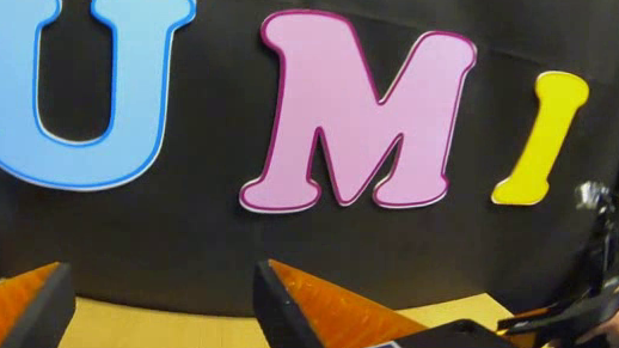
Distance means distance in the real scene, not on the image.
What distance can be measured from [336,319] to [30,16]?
0.492 m

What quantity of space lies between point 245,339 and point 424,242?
36.9 cm

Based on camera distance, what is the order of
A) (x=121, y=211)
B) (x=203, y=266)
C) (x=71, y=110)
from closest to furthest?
(x=71, y=110)
(x=121, y=211)
(x=203, y=266)

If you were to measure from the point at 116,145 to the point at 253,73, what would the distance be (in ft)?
0.685

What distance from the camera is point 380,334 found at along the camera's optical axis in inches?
4.18

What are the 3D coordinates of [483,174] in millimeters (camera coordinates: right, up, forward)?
(313, -17, 631)

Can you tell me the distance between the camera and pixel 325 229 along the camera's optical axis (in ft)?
1.981

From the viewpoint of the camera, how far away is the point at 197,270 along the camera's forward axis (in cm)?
59.9

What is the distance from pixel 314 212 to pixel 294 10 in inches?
12.84

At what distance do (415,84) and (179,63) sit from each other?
0.329 m

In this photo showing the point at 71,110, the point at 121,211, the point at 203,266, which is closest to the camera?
the point at 71,110

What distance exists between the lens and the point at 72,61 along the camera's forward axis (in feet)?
1.259

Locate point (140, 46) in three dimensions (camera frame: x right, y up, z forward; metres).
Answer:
(-0.199, 0.173, 0.399)

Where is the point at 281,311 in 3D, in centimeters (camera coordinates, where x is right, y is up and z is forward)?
(-0.6, -5.3, 12.4)

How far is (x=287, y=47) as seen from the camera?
0.452 metres

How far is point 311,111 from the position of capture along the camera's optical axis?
0.499 meters

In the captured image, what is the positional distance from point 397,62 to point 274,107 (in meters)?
0.188

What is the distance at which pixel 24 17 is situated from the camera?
33.5 cm

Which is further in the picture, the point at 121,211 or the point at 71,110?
the point at 121,211

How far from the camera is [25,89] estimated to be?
37.5cm

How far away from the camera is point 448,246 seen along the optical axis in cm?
70.7

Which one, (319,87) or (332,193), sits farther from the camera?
(332,193)

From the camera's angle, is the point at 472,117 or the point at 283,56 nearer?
the point at 283,56
